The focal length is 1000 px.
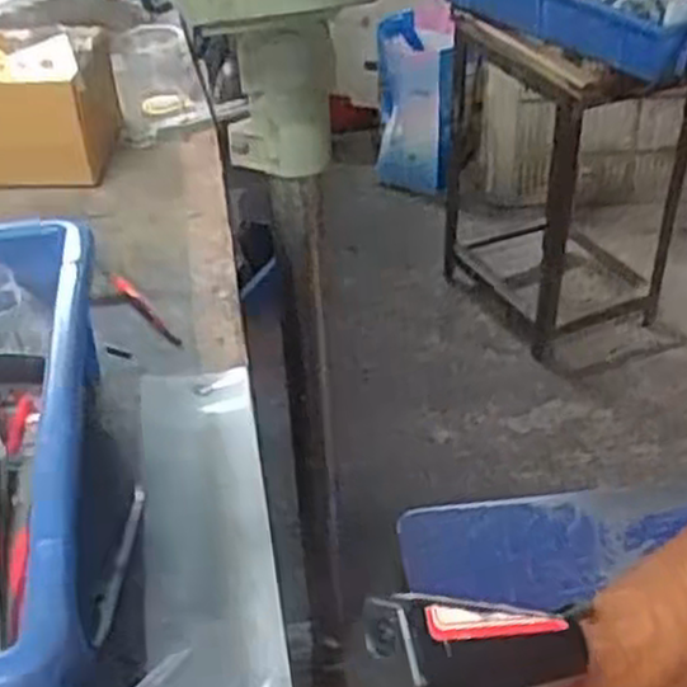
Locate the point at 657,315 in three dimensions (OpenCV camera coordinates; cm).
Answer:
(51.7, -4.6, 161.9)

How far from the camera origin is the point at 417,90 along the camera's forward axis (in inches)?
76.40

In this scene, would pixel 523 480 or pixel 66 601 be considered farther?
pixel 523 480

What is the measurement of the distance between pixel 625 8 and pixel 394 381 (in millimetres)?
615

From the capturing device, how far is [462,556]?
109.0cm

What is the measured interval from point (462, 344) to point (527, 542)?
56.7 cm

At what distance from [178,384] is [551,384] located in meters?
1.107

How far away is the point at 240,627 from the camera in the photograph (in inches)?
15.15

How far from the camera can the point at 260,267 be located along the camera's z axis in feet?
5.301

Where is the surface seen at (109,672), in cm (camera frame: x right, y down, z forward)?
(-8.7, 12.3, 36.9)

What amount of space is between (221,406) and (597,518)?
739mm

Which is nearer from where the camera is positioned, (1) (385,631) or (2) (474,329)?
(1) (385,631)

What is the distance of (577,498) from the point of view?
115.2 centimetres

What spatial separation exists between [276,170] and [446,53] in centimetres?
126.8

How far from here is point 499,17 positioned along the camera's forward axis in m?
1.442

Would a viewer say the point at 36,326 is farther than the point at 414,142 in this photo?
No

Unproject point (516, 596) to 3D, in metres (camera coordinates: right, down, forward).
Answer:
(0.188, 0.276, 1.054)

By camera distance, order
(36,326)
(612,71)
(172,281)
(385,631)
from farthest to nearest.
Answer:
(612,71) → (172,281) → (36,326) → (385,631)

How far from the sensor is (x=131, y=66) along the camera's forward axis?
2.824 ft

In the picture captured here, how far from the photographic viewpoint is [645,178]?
77.15 inches

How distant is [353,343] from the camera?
1622 millimetres

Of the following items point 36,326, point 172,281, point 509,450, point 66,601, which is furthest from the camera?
point 509,450

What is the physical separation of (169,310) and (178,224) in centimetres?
10.1
